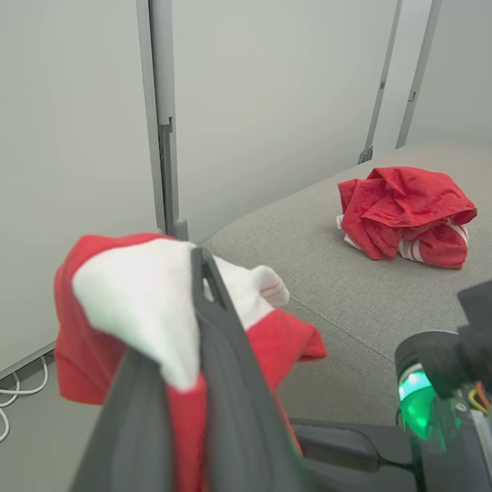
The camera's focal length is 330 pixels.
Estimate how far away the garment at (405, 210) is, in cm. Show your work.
True size ≈ 12.1 cm
Opposite edges: (401, 254), (410, 167)
Size in the image = sqrt((410 - 401)^2 + (254 - 167)^2) = 87 px
Distance from the camera = focal length * true size / size in the image = 330 * 12.1 / 87 = 45.9 cm
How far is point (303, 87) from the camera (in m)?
0.991
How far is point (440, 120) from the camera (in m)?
1.228
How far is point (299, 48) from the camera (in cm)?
91.3
